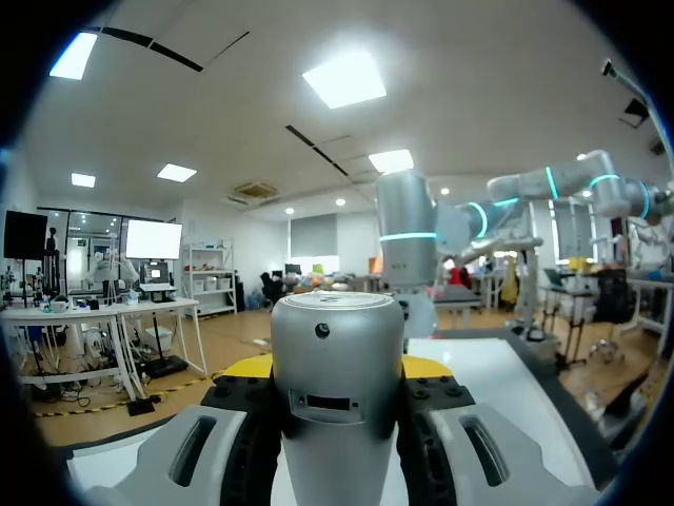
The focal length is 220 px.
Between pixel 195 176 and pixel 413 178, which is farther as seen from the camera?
pixel 195 176

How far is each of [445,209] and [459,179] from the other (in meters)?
4.06

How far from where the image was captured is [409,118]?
2104 millimetres

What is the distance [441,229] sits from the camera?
0.38 meters

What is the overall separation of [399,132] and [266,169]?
214.3 centimetres

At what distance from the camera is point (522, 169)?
9.062 feet

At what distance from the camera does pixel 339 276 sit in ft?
17.17

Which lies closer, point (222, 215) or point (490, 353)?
point (490, 353)

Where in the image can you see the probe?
(337, 328)

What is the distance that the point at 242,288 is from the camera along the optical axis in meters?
5.04

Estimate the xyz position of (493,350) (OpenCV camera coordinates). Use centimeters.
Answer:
(43.1, 25.6, 49.2)

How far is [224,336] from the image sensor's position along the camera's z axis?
2885 mm

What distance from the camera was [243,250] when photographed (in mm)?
5321

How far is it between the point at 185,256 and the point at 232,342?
2.47m

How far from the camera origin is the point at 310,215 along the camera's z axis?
5.88 metres

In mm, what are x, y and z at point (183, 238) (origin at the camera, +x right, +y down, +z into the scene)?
(-3393, -469, 3903)

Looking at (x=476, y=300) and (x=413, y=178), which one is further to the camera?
(x=476, y=300)

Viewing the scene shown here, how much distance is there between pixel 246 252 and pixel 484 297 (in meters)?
5.75
